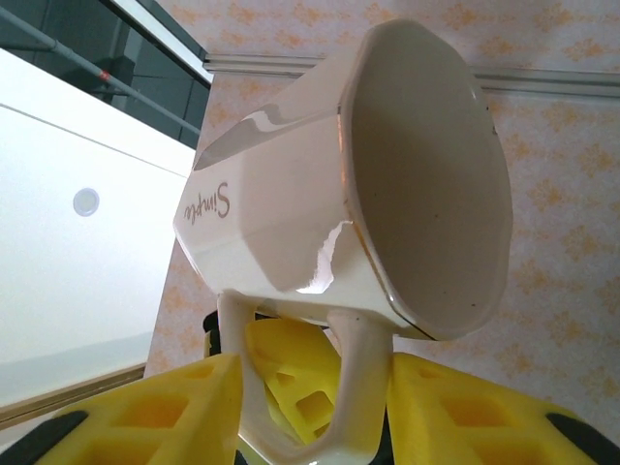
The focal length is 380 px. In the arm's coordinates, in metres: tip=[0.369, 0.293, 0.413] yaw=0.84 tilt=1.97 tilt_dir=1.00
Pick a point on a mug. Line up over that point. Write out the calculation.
Mug: pixel (350, 208)
Where the gripper would land: (347, 383)
Offset right in the image ≈ 0.015 m
Offset up in the image ≈ -0.039 m (as if seen from straight overhead; perspective puts the point's pixel above the landing spot)
Image right, in the arm's axes = (cos(yaw), sin(yaw)) = (cos(0.84), sin(0.84)) = (0.667, 0.745)
Image up, in the arm's axes = (-sin(yaw), cos(yaw)) = (-0.745, 0.667)
Move = offset right · image right + offset up · image up = 0.015 · (0.667, 0.745) + (-0.039) · (-0.745, 0.667) = (0.039, -0.015) m
Goal = tip + move = (0.369, 0.293) + (0.039, -0.015) = (0.408, 0.278) m
Distance to move = √(0.039² + (-0.015)²) = 0.042 m
Lined up before the move (within 0.02 m)? 0.042 ≥ 0.02, so no
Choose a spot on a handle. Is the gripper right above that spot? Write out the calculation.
Handle: pixel (350, 441)
Where the gripper would land: (347, 383)
Offset right in the image ≈ -0.009 m
Offset up in the image ≈ 0.008 m (as if seen from straight overhead; perspective puts the point's pixel below the landing spot)
Image right, in the arm's axes = (cos(yaw), sin(yaw)) = (cos(0.84), sin(0.84)) = (0.667, 0.745)
Image up, in the arm's axes = (-sin(yaw), cos(yaw)) = (-0.745, 0.667)
Move = offset right · image right + offset up · image up = -0.009 · (0.667, 0.745) + 0.008 · (-0.745, 0.667) = (-0.012, -0.001) m
Goal = tip + move = (0.369, 0.293) + (-0.012, -0.001) = (0.357, 0.292) m
Distance to move = √((-0.012)² + (-0.001)²) = 0.012 m
Lined up (within 0.02 m)? 0.012 < 0.02, so yes
